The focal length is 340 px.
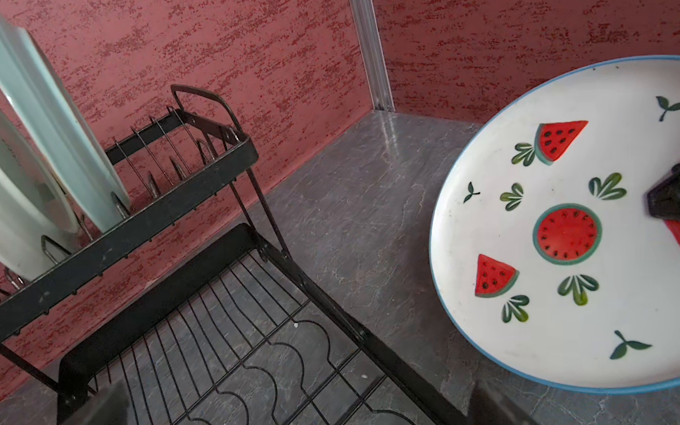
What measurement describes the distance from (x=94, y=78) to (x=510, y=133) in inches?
20.58

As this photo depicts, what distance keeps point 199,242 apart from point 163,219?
1.453 ft

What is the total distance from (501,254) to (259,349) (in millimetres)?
263

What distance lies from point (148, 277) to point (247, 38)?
1.433 ft

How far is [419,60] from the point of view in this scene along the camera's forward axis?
2.386 ft

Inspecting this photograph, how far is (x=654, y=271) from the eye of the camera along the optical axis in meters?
0.220

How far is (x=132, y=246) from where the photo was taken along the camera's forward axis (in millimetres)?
206

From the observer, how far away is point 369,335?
317 mm

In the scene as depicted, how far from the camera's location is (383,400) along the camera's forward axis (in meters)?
0.318

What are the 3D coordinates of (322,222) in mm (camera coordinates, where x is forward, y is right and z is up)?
(558, -33, -15)

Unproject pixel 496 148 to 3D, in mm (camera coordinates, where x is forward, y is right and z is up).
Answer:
(309, 129, 50)

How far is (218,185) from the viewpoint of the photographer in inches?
9.12

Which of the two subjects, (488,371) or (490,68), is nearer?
(488,371)

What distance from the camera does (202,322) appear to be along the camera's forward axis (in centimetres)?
43.8

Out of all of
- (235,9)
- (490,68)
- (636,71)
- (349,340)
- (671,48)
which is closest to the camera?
(636,71)

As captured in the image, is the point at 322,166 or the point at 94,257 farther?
the point at 322,166

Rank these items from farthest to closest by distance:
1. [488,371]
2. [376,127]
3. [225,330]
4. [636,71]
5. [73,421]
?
[376,127]
[225,330]
[488,371]
[636,71]
[73,421]

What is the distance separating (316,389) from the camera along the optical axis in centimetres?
33.2

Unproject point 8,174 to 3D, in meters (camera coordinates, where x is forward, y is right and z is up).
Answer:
(0.188, -0.204, 0.022)

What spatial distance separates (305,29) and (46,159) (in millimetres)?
592

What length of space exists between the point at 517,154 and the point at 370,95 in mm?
584

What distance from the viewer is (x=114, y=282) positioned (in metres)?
0.551

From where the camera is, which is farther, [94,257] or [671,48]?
[671,48]
